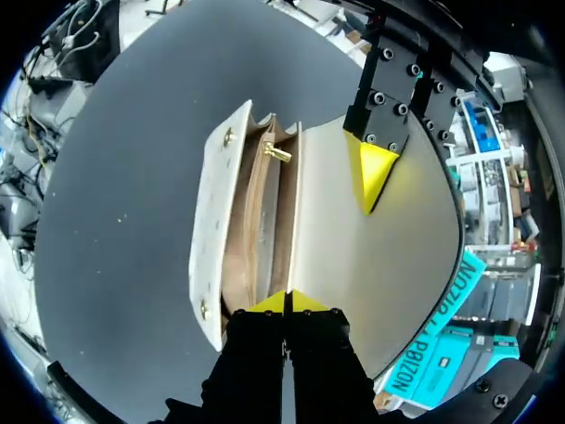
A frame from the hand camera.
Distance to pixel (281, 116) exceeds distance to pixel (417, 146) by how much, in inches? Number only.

9.2

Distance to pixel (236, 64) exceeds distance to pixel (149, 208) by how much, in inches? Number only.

2.6

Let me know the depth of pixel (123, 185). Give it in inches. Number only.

7.3

